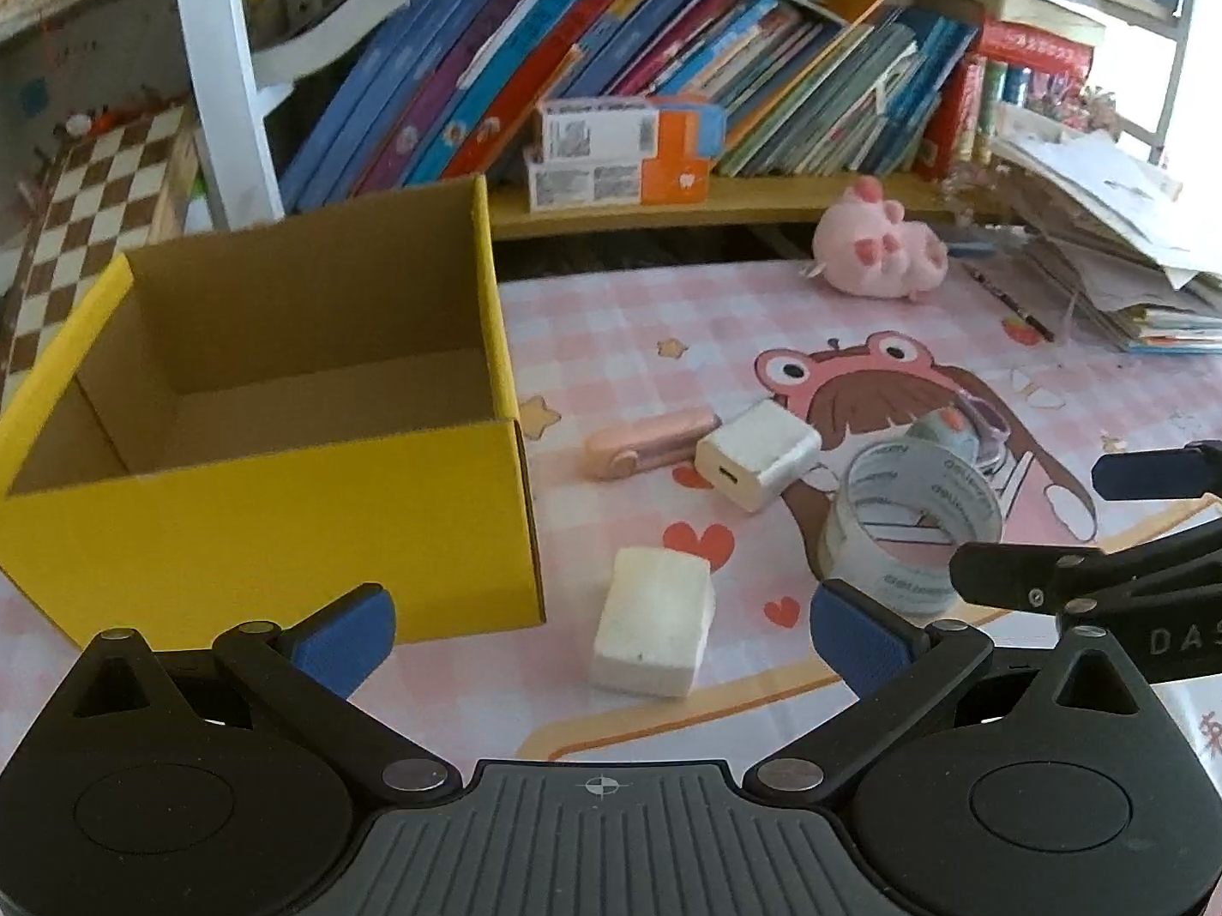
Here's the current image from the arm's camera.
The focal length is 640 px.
0.089 m wide hole, the white block at 657,612 pass or not
1) Yes
2) No
Answer: 1)
Of the white block at 657,612 and the chessboard at 119,186, which is a longer way from the camera?
1) the white block
2) the chessboard
Answer: 2)
